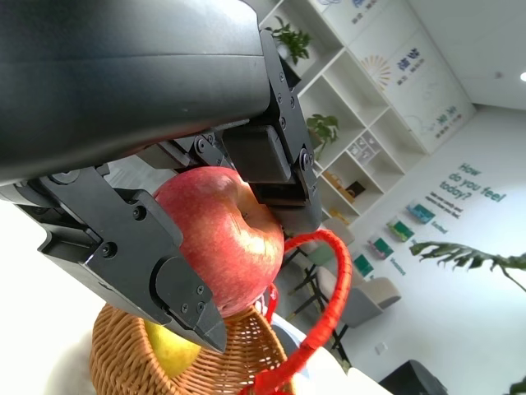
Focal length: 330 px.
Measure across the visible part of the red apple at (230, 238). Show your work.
True size ≈ 6.6 cm
Endpoints: (187, 171), (264, 291)
Apparent size = √((264 - 187)² + (291 - 171)²) = 143 px
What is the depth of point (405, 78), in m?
3.413
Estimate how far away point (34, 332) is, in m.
0.252
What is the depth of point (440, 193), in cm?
331.2
